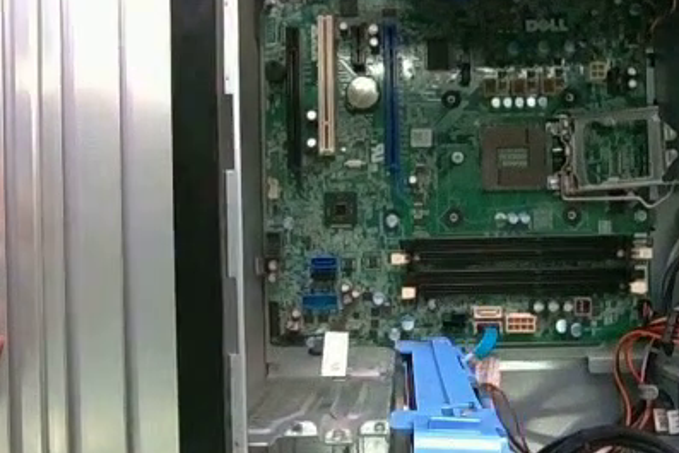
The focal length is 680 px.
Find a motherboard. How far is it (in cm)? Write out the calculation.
Position in the image: (466, 152)
Endpoints: (265, 154), (664, 154)
Apparent size = 664 − 265 = 399 px
Physical size ≈ 24.5 cm
Distance = focal length × physical size ÷ apparent size = 680 × 24.5 ÷ 399 = 41.8 cm
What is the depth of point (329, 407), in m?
0.340
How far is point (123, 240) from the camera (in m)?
0.453
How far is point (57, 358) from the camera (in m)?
0.452
